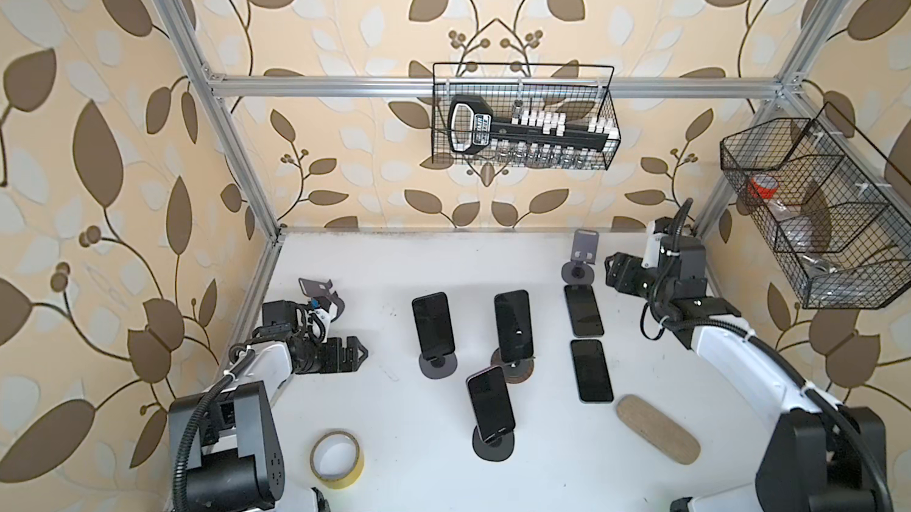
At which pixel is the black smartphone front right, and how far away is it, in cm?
(584, 312), 105.8 cm
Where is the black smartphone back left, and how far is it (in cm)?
(436, 327), 91.1 cm
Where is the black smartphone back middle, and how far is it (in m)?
(511, 307), 0.880 m
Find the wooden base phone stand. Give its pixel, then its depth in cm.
(517, 372), 96.4 cm
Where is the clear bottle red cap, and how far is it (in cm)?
(785, 217), 70.8 cm
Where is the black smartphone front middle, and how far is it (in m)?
(490, 399), 0.789 m
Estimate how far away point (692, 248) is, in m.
0.65
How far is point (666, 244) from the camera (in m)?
0.67
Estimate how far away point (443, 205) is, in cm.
120.4
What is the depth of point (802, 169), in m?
0.85
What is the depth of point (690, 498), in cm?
66.1
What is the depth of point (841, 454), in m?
0.47
